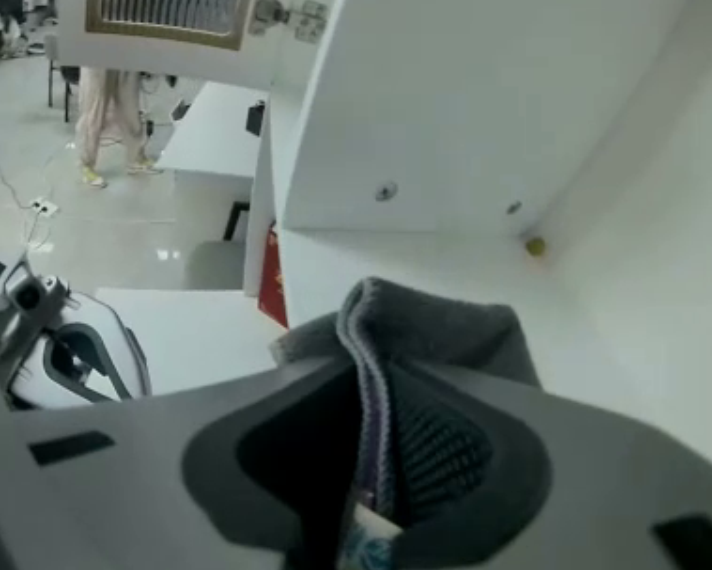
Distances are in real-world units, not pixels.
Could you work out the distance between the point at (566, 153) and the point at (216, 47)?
Somewhere around 15.6 in.
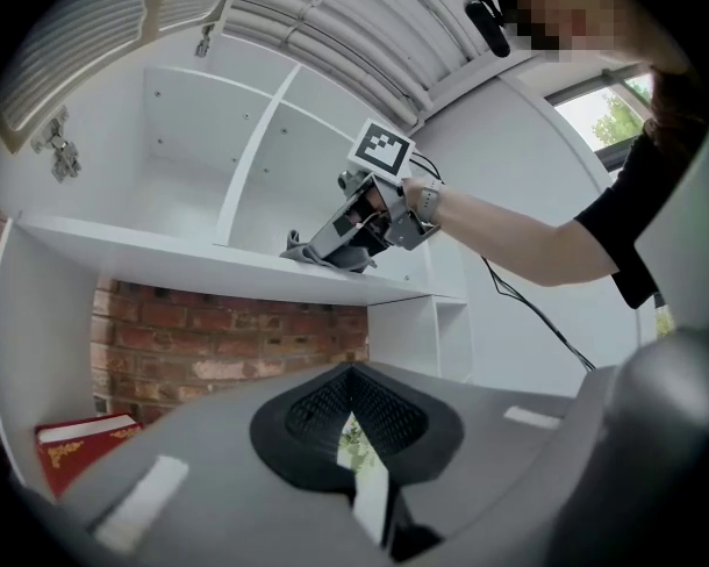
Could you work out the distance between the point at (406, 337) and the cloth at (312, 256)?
Somewhere around 13.3 in.
